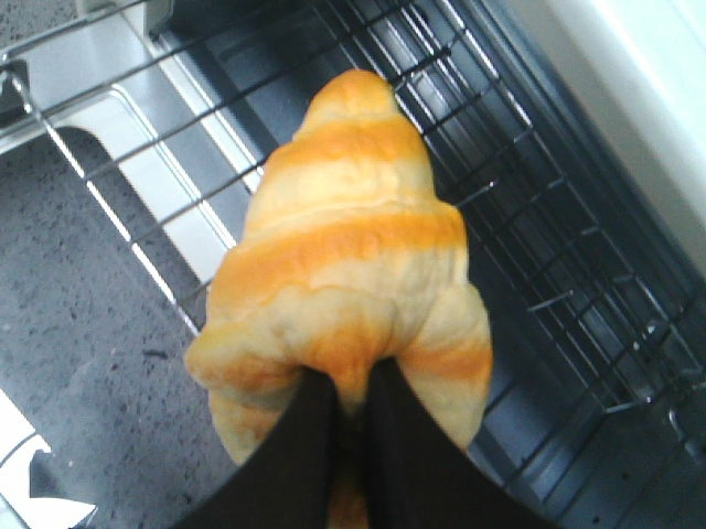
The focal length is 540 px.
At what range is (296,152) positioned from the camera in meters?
0.125

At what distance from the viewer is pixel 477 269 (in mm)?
261

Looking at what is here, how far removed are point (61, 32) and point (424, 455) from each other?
0.695 ft

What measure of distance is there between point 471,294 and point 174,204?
13.4 centimetres

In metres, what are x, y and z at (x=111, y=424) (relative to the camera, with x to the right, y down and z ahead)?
(-0.097, 0.068, 0.215)

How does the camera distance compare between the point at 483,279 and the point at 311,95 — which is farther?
the point at 483,279

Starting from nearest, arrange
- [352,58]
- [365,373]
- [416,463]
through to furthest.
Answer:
[416,463] < [365,373] < [352,58]

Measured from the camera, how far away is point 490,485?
0.070 m

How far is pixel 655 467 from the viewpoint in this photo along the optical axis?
0.754ft

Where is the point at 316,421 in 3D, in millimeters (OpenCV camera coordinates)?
(-7, 27, 87)

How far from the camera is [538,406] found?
0.256 m

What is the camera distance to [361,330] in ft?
0.337

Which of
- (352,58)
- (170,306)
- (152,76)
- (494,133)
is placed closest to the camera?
(152,76)

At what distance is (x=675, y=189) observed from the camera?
9.1 centimetres

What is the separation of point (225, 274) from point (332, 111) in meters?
0.045

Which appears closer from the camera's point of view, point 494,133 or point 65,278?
point 65,278

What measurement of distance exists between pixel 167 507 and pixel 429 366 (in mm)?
155

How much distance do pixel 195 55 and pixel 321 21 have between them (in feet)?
0.214

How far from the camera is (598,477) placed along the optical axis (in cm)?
24.2

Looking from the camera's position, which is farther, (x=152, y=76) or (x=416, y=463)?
(x=152, y=76)

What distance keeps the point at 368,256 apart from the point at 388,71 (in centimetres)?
18.0

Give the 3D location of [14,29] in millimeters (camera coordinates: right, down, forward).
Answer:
(-151, -99, 240)

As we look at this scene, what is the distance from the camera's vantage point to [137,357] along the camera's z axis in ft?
0.738
